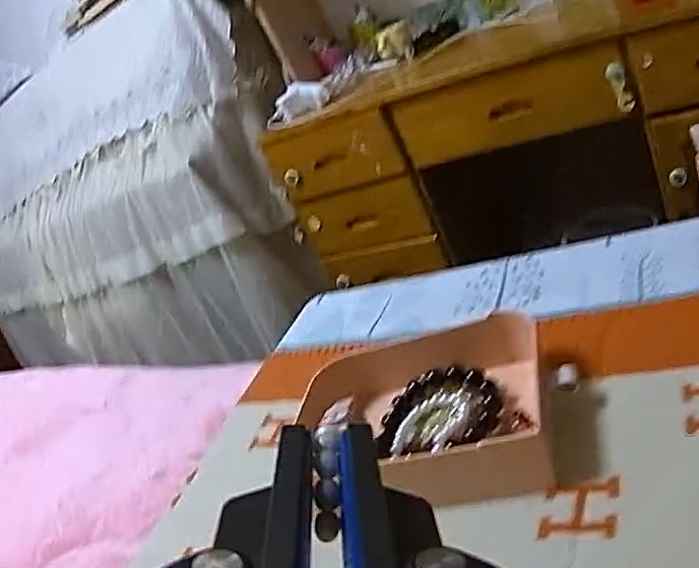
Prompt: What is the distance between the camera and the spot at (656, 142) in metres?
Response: around 1.04 meters

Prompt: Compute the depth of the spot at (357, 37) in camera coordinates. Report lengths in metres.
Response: around 1.64 meters

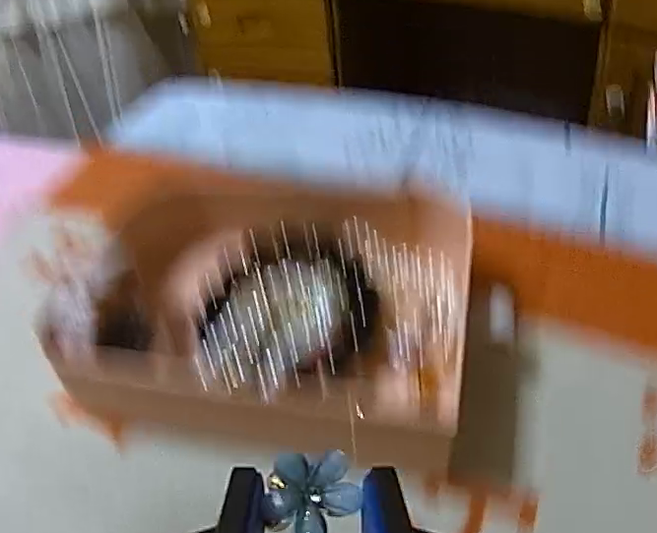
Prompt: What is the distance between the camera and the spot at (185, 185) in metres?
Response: around 0.32 meters

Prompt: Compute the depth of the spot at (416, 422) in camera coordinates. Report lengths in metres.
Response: around 0.20 meters

